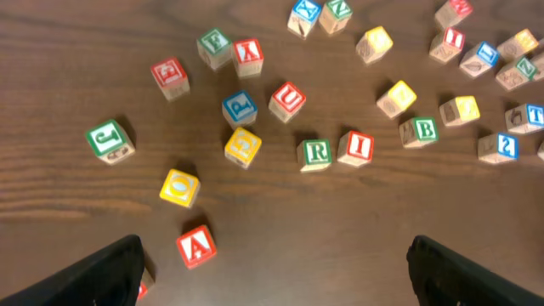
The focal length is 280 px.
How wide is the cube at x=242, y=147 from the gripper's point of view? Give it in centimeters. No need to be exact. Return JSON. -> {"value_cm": 3}
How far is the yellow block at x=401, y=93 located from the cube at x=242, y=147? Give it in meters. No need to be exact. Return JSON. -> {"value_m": 0.21}
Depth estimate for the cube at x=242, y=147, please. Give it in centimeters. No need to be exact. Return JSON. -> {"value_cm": 29}
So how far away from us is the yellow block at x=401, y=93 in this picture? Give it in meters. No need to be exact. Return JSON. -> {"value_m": 0.34}
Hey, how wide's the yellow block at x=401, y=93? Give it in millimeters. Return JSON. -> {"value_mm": 30}
